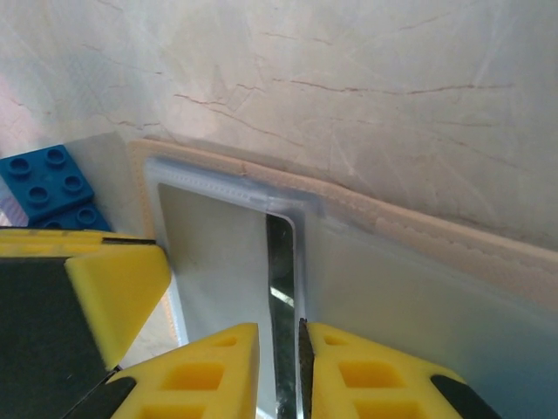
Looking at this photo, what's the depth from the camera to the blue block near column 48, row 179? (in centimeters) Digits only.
16.6
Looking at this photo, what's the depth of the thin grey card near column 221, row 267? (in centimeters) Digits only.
10.9
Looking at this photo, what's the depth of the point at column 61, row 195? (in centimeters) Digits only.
16.7
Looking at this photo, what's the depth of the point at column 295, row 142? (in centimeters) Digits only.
8.8
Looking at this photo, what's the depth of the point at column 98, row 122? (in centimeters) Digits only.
14.6
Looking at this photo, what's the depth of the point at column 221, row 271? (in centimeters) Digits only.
11.0
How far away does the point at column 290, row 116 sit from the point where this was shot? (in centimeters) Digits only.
8.6
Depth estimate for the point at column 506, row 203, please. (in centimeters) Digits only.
6.4
